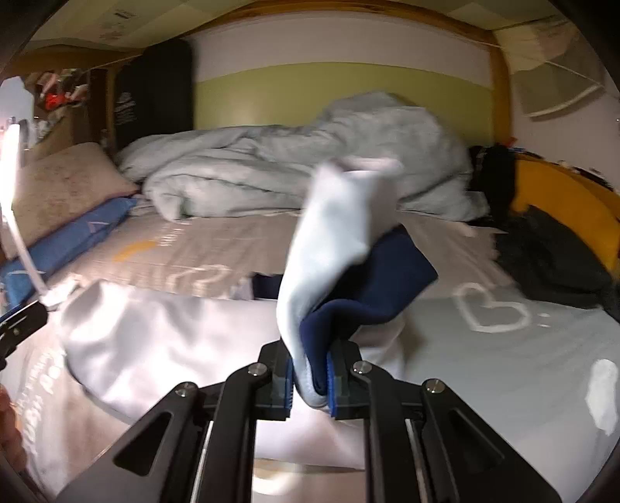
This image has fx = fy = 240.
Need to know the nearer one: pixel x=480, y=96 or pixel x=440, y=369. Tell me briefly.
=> It's pixel x=440, y=369.
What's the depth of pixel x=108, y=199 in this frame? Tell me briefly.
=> About 66.4 cm from the camera.
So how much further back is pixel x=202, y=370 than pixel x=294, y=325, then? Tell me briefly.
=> About 12.2 cm.
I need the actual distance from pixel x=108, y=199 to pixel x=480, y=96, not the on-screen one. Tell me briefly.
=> It's about 171.8 cm.
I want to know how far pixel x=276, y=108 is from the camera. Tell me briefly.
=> Somewhere near 86.0 cm.
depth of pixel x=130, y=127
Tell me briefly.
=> Roughly 80.5 cm.
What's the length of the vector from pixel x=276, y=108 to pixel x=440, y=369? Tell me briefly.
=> Looks like 104.7 cm.
